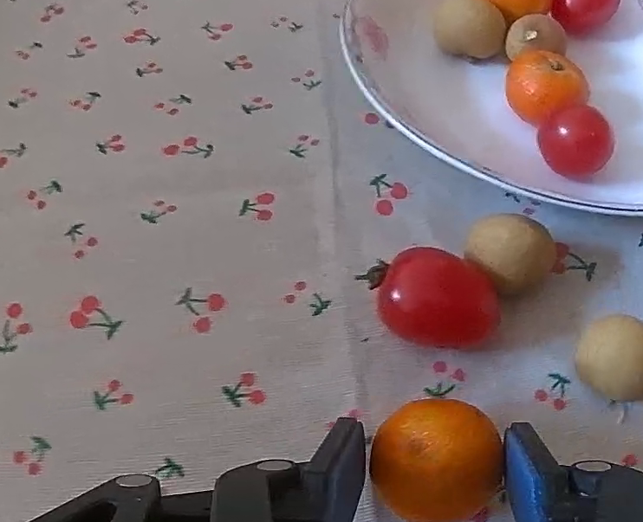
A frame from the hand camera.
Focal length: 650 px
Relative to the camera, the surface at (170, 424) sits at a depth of 18 cm.
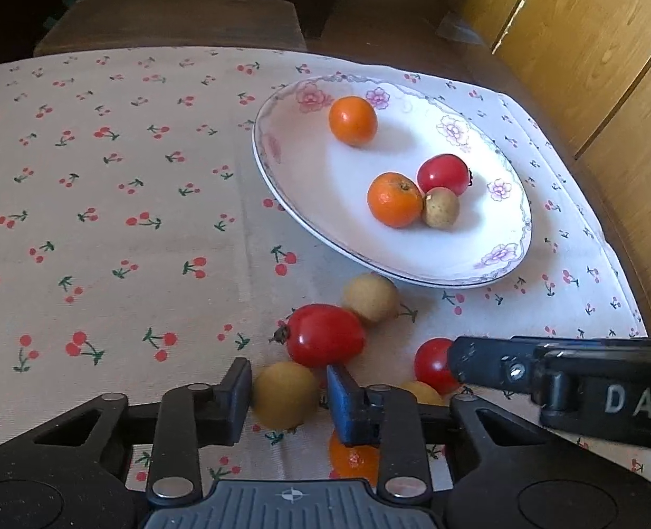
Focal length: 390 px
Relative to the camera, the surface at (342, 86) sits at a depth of 28 cm.
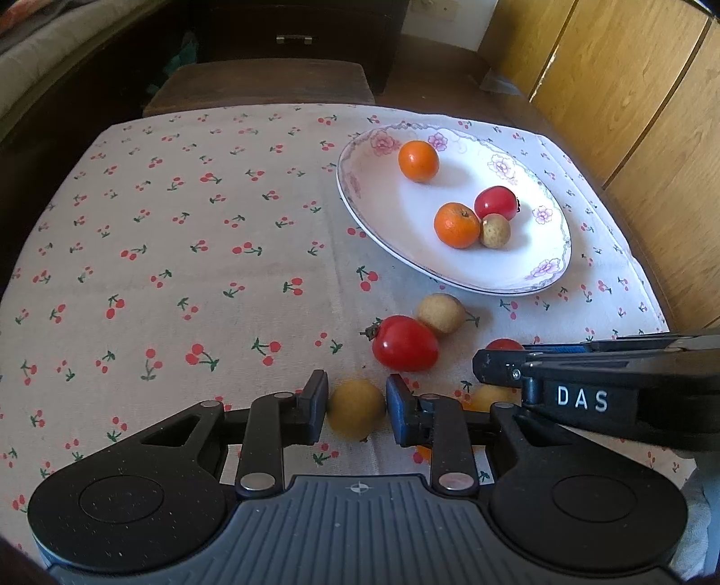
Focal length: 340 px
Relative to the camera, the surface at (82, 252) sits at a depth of 18 cm.
